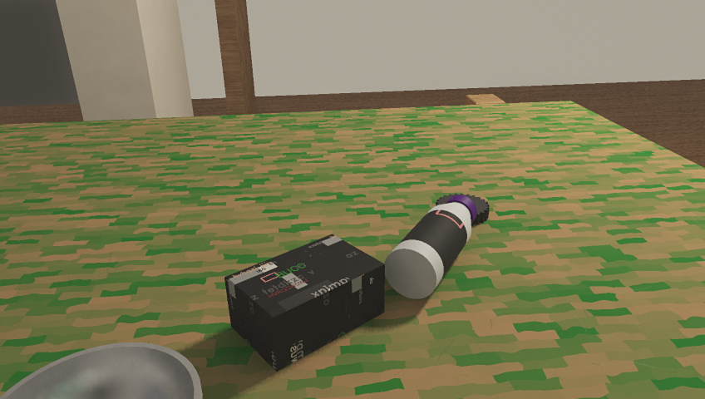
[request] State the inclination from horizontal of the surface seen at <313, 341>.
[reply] 90 degrees
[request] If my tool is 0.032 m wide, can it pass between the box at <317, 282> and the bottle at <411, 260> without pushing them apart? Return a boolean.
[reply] False
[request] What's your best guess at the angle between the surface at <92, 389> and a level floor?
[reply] 51 degrees
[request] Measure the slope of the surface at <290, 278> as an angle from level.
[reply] 0 degrees
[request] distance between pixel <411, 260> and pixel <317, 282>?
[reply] 0.078 m
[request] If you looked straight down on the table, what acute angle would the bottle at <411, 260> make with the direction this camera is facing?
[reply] 29 degrees
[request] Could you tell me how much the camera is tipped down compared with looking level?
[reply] 24 degrees
